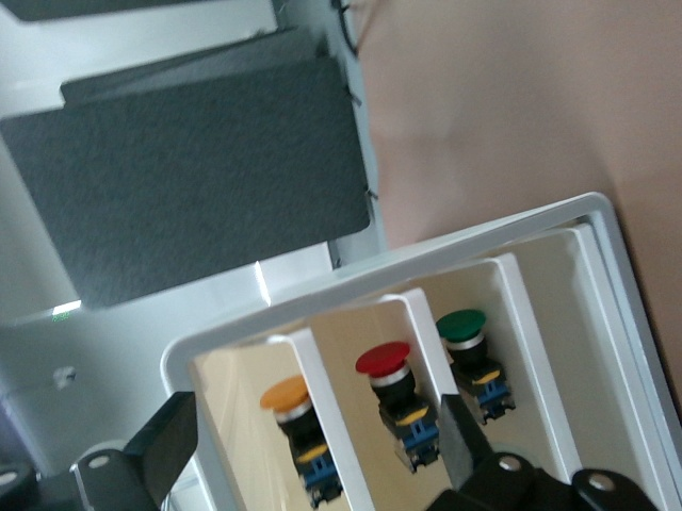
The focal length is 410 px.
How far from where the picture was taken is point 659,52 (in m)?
0.22

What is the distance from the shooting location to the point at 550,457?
0.28 metres

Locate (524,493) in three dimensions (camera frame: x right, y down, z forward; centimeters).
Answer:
(4.2, 5.4, 9.5)

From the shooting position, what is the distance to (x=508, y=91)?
0.34 metres

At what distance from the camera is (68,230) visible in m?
2.27

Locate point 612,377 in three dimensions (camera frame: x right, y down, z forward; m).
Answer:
(0.188, 0.082, 0.287)

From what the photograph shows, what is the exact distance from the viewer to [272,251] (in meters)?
2.70

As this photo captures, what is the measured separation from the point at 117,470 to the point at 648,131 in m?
0.30

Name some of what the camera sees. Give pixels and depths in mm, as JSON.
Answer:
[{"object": "green-capped button", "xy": [465, 347], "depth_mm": 294}, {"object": "red-capped button", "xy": [388, 389], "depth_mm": 266}]

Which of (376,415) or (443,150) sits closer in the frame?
(376,415)

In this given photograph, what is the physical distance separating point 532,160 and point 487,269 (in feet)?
0.41

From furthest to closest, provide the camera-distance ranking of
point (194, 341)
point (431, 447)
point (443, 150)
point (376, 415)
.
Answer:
point (443, 150)
point (376, 415)
point (431, 447)
point (194, 341)

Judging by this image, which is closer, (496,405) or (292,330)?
(292,330)

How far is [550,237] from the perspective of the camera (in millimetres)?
272

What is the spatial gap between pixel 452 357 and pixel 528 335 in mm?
64

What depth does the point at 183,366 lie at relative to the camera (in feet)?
0.67

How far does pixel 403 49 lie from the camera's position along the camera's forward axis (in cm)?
47.5

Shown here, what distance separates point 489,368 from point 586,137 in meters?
0.17
